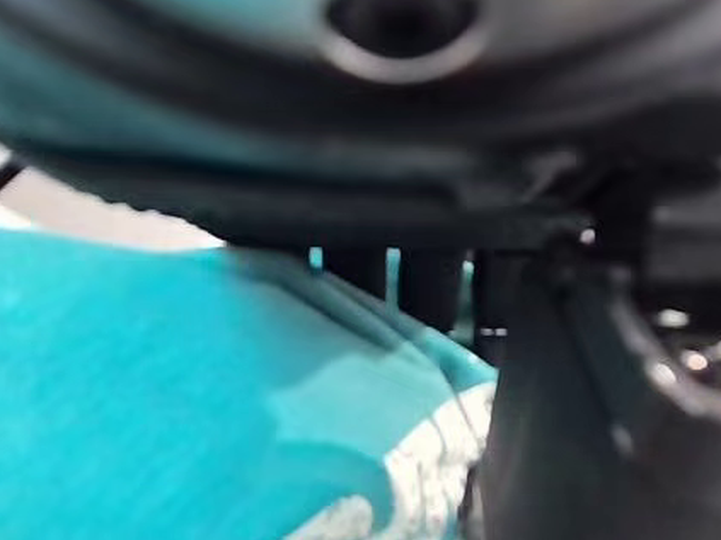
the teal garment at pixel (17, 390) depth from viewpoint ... 83 mm
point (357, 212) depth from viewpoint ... 65 mm
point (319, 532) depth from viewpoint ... 87 mm
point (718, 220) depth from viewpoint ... 48 mm
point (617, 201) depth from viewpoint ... 54 mm
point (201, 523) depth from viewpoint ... 77 mm
